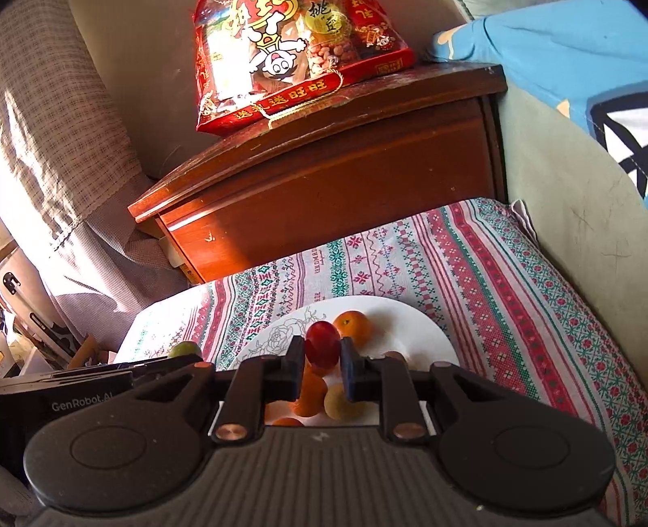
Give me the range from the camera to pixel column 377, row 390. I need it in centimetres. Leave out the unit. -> 9.0
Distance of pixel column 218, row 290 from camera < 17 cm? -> nope
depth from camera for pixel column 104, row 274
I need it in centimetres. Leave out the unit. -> 49.9
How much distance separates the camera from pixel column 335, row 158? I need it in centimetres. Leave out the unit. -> 31.2
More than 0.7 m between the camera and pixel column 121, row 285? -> nope
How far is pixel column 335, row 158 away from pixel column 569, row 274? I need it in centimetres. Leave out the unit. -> 26.5
